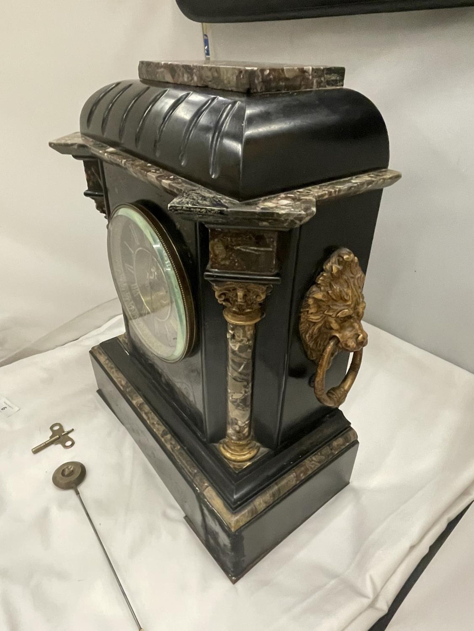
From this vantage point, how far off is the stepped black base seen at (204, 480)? I'd say 0.515 meters.
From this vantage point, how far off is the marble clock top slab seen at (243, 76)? I'd say 0.396 meters.
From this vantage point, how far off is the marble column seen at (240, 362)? I'd say 0.462 meters.
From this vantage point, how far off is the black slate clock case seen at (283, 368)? I'd say 0.470 meters.
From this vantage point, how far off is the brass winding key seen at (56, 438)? I'd say 0.649 meters.
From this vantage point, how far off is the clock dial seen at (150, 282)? I'd say 0.520 meters.
